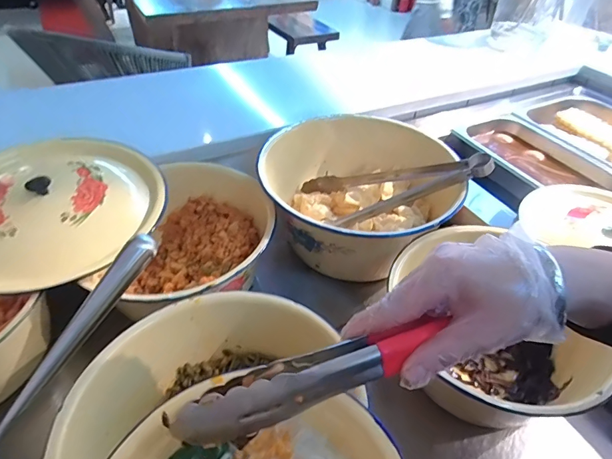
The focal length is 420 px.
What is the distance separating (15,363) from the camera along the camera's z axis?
46.3 cm

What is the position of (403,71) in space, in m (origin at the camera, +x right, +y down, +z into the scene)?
(0.290, -0.467, 1.209)

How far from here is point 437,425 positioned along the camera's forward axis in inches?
17.47

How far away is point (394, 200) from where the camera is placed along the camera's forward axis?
0.593 metres

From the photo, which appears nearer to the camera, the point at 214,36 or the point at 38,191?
the point at 38,191

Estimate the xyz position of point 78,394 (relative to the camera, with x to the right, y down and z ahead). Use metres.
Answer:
(-0.187, 0.137, 0.365)

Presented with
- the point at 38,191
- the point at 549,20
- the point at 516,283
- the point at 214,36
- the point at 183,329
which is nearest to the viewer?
the point at 516,283

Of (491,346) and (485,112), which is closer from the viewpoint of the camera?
(491,346)

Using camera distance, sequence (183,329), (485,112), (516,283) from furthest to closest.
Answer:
1. (485,112)
2. (183,329)
3. (516,283)

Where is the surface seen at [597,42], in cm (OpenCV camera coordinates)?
(79.2, -50.7, 106.1)

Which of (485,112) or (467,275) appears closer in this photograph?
(467,275)

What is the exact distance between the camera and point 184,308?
438mm

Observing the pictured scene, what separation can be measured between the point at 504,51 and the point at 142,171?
3.250 feet

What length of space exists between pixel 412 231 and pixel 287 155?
0.774ft

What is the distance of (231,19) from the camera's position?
1.915 m

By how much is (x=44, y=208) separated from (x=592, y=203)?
748mm

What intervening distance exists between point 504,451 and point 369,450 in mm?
240

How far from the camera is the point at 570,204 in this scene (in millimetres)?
607

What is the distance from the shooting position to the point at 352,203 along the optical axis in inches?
24.81

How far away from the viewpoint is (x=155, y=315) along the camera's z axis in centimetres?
42.9

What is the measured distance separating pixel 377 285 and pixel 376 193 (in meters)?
0.144

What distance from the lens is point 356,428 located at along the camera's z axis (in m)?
0.288

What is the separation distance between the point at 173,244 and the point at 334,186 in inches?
10.42
